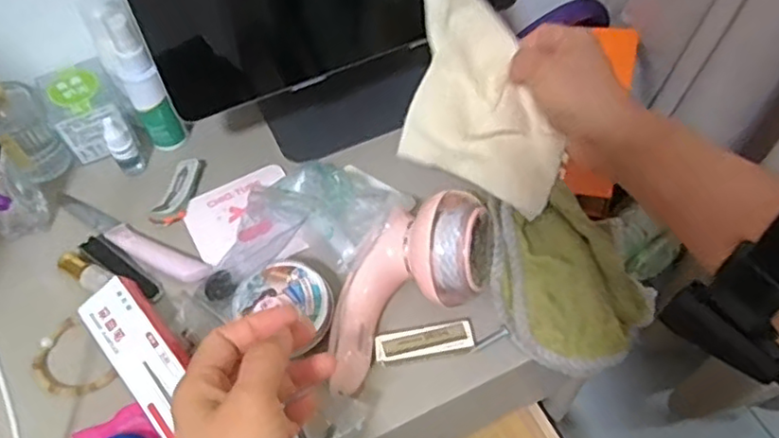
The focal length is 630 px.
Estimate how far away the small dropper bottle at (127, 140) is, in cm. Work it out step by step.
Endpoints: (108, 115), (136, 174)
Physical span ≈ 5.3 cm
Span in pixels = √((136 − 108)² + (174 − 115)²) = 65 px
Depth = focal length × physical span / span in pixels = 630 × 5.3 / 65 = 51.4 cm
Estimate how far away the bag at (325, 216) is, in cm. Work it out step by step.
Endpoints: (214, 278), (413, 204)
Physical span ≈ 15.5 cm
Span in pixels = √((413 − 214)² + (278 − 204)²) = 212 px
Depth = focal length × physical span / span in pixels = 630 × 15.5 / 212 = 46.1 cm
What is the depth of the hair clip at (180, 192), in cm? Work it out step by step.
Endpoints: (198, 158), (161, 225)
Physical span ≈ 6.1 cm
Span in pixels = √((198 − 161)² + (225 − 158)²) = 77 px
Depth = focal length × physical span / span in pixels = 630 × 6.1 / 77 = 49.9 cm
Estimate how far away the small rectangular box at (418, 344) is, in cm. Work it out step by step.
Endpoints: (374, 350), (474, 333)
Physical span ≈ 6.9 cm
Span in pixels = √((474 − 374)² + (350 − 333)²) = 101 px
Depth = focal length × physical span / span in pixels = 630 × 6.9 / 101 = 43.0 cm
